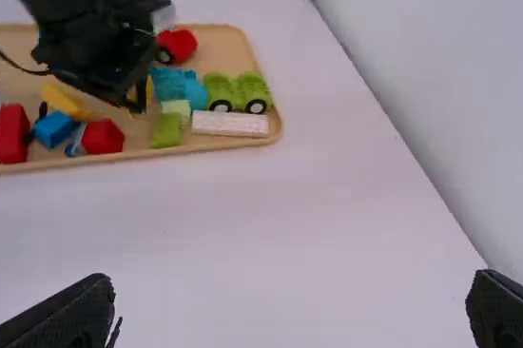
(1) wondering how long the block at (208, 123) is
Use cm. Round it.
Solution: 10 cm
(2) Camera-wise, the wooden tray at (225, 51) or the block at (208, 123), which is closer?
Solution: The block
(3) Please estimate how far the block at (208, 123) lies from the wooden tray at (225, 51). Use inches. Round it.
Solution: 7 in
